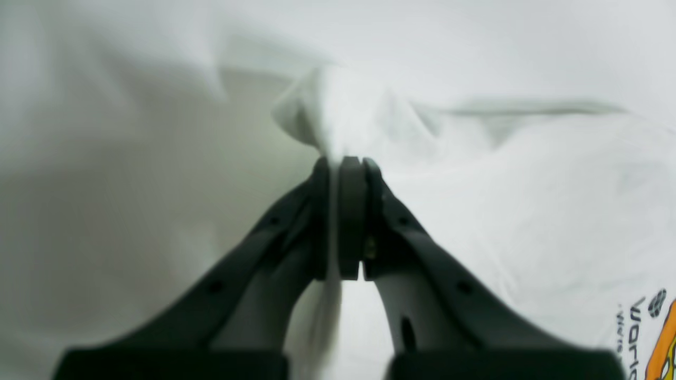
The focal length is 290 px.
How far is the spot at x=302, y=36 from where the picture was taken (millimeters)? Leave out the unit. 149
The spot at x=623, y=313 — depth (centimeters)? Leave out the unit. 19.0
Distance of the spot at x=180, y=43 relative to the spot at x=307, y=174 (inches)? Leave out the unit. 3.4
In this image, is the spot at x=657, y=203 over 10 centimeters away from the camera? yes
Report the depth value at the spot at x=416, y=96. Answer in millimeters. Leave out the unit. 161
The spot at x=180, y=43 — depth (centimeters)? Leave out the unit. 13.7
